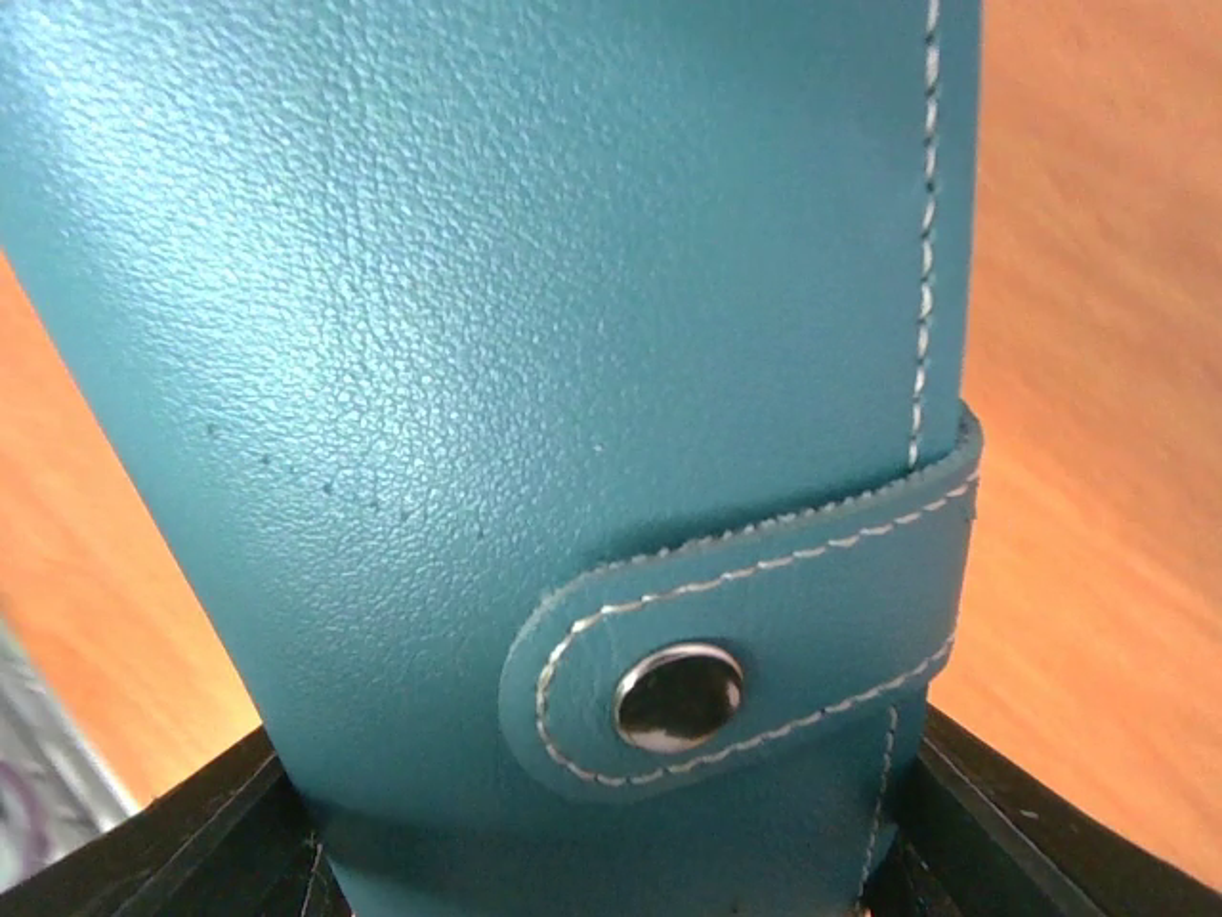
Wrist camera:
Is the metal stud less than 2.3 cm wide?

yes

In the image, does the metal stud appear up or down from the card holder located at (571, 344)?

down

